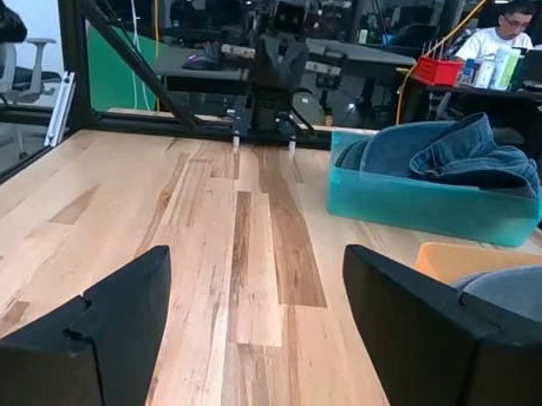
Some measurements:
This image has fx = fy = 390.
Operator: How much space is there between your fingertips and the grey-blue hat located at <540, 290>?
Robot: 300 mm.
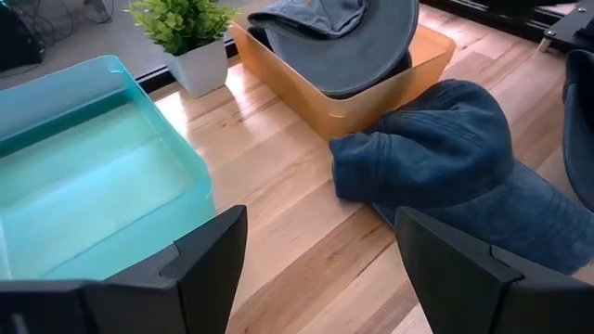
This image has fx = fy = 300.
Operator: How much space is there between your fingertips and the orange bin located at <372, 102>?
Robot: 240 mm.
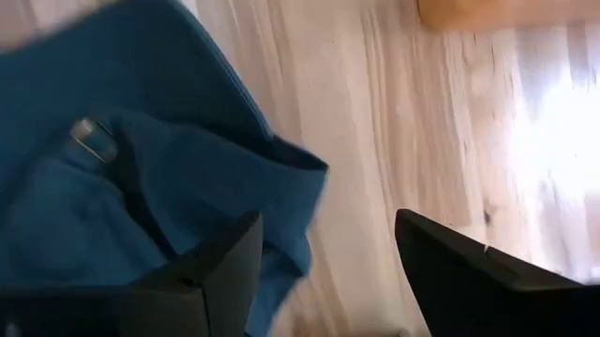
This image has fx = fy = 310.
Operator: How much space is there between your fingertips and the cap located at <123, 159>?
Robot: 137 mm.
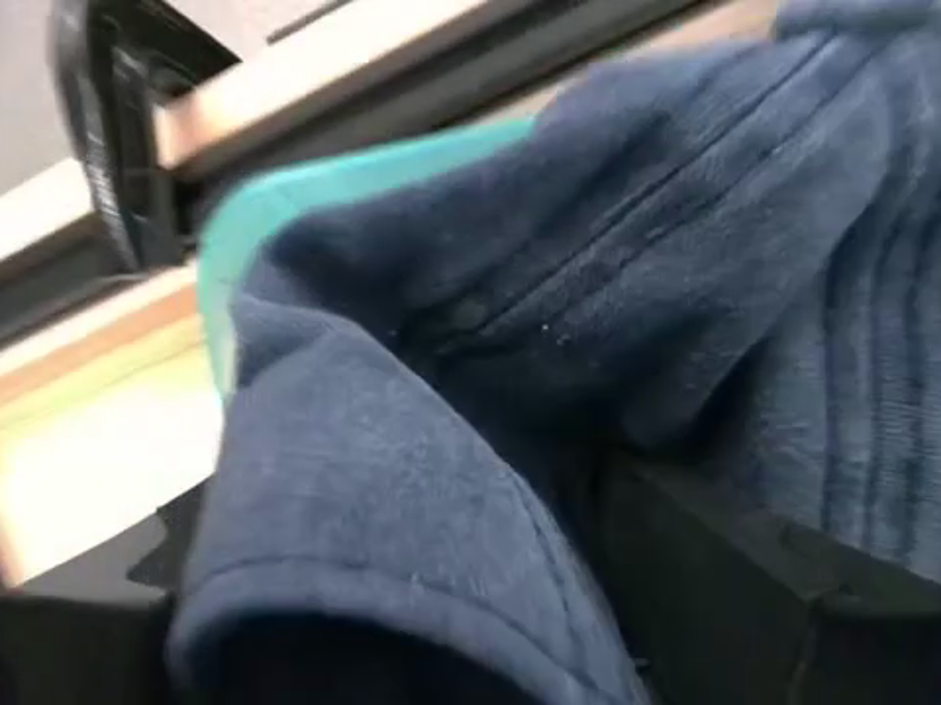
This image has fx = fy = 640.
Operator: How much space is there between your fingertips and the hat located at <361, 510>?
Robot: 45 mm.
